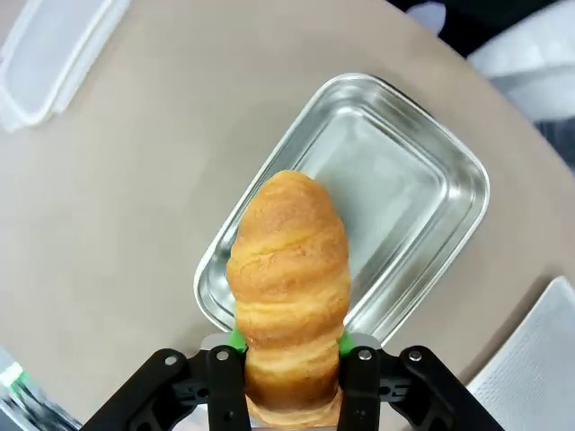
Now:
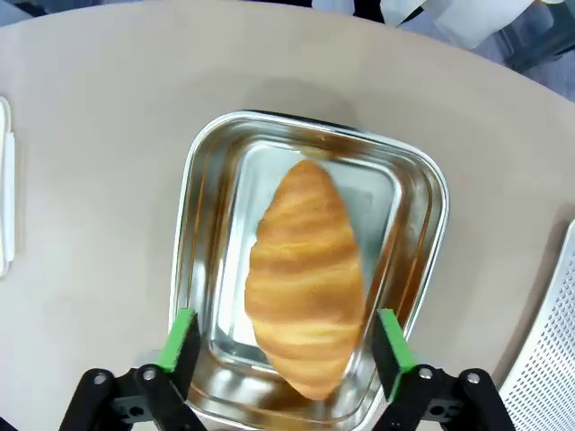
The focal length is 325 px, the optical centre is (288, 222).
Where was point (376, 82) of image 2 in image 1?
[455, 110]
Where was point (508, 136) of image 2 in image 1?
[529, 195]
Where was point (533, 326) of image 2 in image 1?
[491, 357]
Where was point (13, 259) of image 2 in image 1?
[61, 112]
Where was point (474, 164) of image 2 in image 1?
[498, 203]
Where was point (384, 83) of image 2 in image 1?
[460, 114]
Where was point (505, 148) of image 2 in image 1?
[523, 202]
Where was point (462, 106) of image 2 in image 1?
[506, 157]
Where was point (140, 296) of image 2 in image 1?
[180, 194]
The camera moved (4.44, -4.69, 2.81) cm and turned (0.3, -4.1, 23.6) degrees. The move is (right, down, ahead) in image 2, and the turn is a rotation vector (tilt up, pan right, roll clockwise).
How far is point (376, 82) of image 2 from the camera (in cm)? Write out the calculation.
Same point in image 1: (455, 110)
Lens distortion: too large to triangulate
Depth by eye: about 18.2 cm
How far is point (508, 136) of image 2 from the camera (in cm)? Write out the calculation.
Same point in image 1: (529, 195)
Lens distortion: too large to triangulate
Depth by eye: about 17.9 cm
